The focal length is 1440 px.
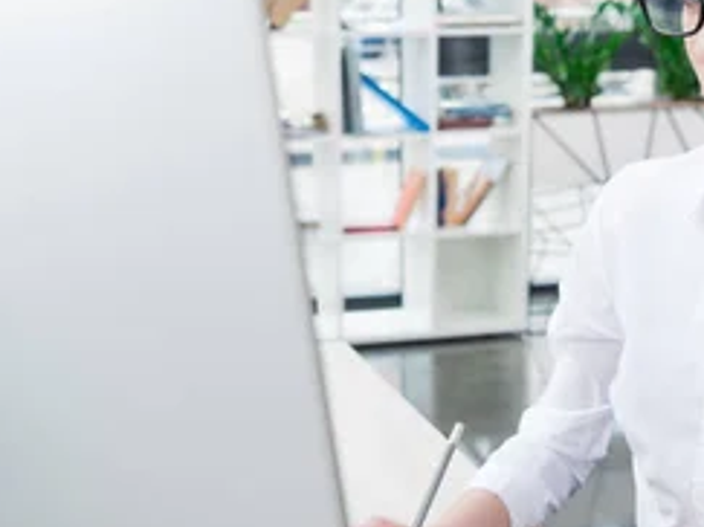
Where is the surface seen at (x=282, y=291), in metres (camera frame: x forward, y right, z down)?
(0.37, -0.02, 0.01)

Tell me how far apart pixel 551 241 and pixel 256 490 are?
508 centimetres

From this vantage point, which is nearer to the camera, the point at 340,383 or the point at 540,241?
the point at 340,383

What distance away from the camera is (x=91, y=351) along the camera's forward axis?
45cm

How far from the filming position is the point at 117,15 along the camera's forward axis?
0.40m

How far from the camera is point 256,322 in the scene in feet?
1.26

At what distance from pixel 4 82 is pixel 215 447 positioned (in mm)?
136

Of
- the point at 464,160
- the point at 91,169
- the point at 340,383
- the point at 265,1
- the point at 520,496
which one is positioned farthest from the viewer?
the point at 464,160

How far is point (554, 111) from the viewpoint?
484 cm

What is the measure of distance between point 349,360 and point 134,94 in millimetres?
1311

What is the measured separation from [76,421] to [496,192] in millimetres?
4339

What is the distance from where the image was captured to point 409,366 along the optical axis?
4.42 metres

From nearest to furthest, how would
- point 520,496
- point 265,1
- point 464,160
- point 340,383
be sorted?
point 265,1
point 520,496
point 340,383
point 464,160

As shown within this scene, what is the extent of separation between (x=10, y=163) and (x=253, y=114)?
0.42 ft

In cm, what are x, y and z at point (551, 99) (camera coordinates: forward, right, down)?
(502, 70, -57)

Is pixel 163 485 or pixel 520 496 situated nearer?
pixel 163 485

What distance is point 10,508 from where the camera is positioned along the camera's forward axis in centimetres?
53

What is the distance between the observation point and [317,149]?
439 cm

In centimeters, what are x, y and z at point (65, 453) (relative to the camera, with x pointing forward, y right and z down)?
(48, -10, 6)

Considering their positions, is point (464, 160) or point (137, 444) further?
point (464, 160)

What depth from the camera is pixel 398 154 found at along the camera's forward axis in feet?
16.2

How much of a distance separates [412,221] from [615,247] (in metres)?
3.28

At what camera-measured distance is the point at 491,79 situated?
190 inches
